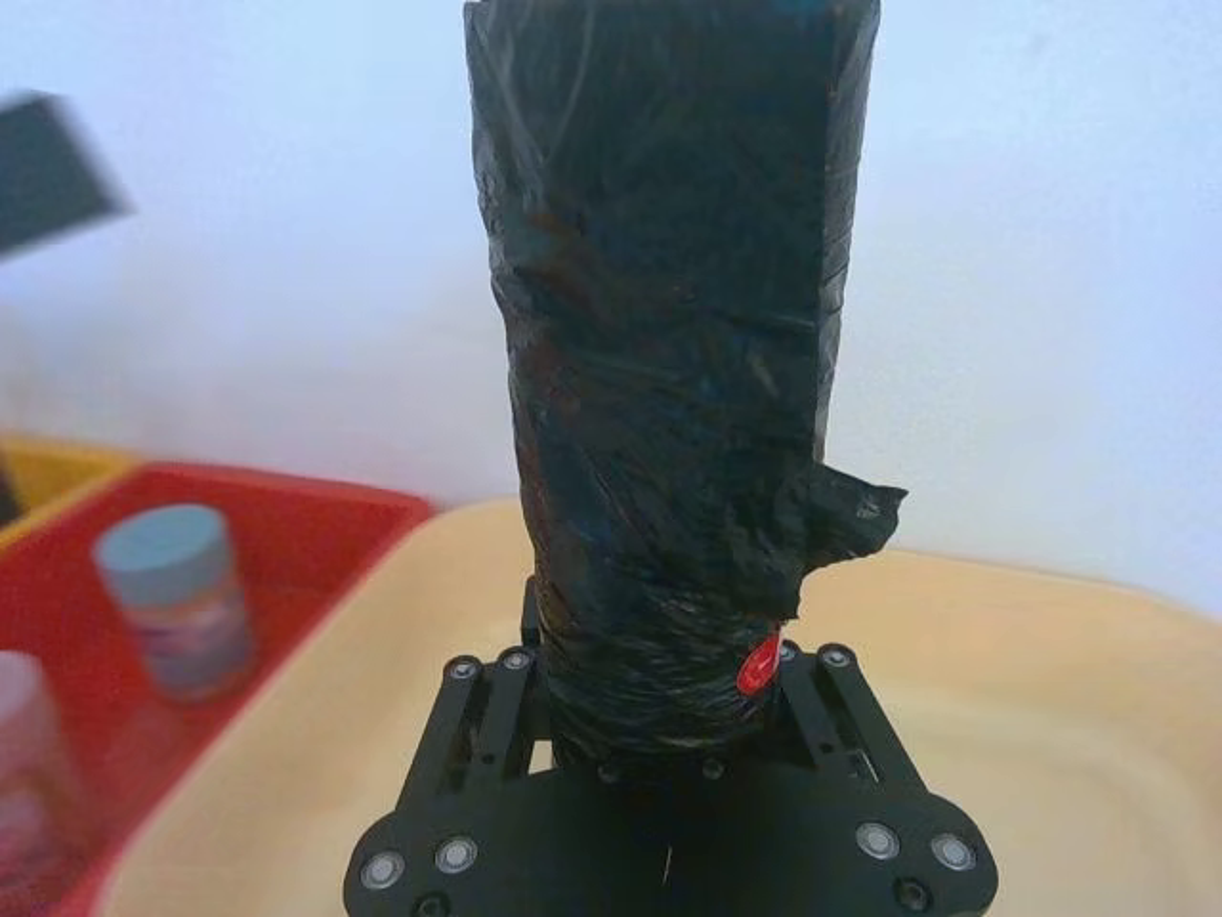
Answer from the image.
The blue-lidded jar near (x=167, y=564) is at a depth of 31.0 centimetres.
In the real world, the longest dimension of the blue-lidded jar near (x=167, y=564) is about 8.9 centimetres.
